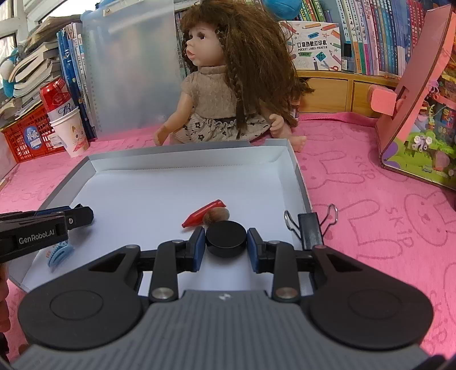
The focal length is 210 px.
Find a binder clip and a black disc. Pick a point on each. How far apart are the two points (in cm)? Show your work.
Binder clip: pixel (310, 229), depth ~ 13.8 cm
Black disc: pixel (226, 238), depth ~ 15.0 cm
Difference across the image ~ 5.9 cm
Depth difference = 15.0 - 13.8 = 1.2 cm
Distance = sqrt(difference across the image**2 + depth difference**2) = sqrt(5.9**2 + 1.2**2) = 6.0 cm
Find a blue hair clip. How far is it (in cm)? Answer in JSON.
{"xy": [60, 253], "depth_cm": 16.8}
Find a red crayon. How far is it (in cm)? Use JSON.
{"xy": [203, 216], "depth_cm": 19.3}
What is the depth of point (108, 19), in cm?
29.5
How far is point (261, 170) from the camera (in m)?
0.251
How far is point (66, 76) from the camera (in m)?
0.345
